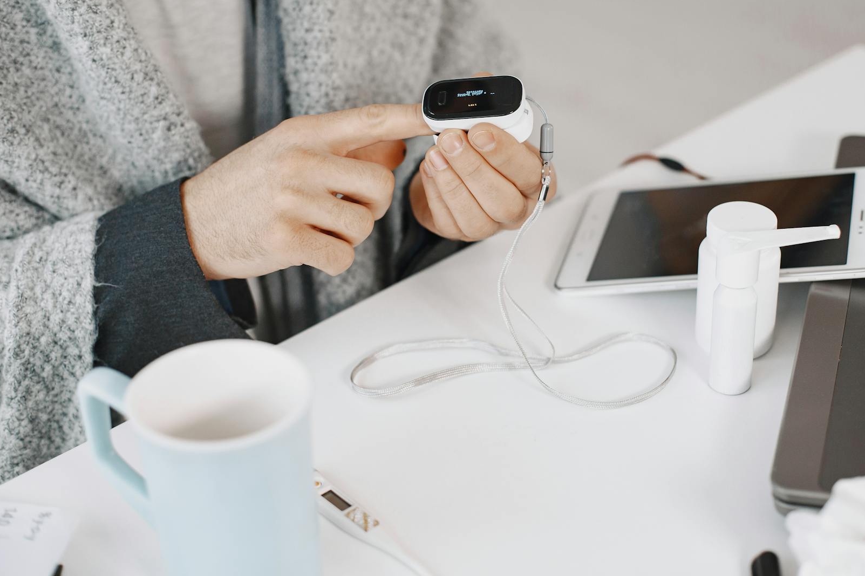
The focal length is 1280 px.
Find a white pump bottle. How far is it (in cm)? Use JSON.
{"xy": [744, 300], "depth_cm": 71.6}
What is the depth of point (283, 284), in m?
1.009
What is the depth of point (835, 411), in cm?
69.0
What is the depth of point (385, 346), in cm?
82.4
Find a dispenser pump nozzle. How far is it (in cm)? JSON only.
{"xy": [751, 247], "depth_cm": 70.5}
